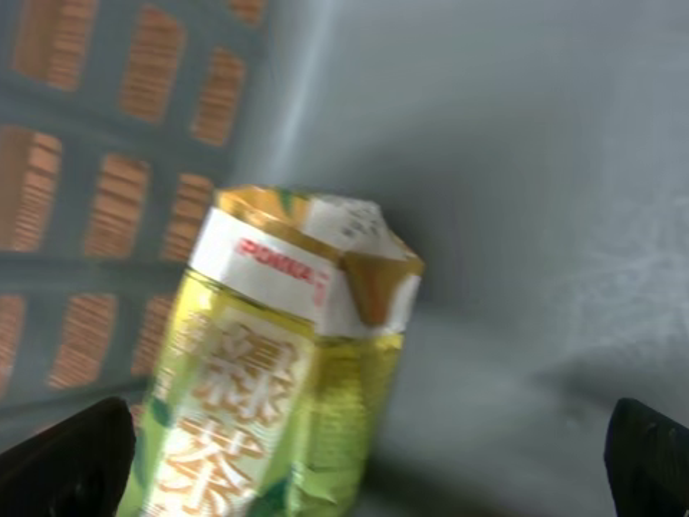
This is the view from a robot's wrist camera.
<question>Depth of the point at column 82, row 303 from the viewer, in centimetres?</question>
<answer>Maybe 12.0 cm.</answer>
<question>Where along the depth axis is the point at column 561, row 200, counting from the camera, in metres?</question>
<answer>Looks like 0.123 m.</answer>
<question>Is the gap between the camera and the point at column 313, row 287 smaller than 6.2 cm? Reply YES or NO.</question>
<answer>NO</answer>
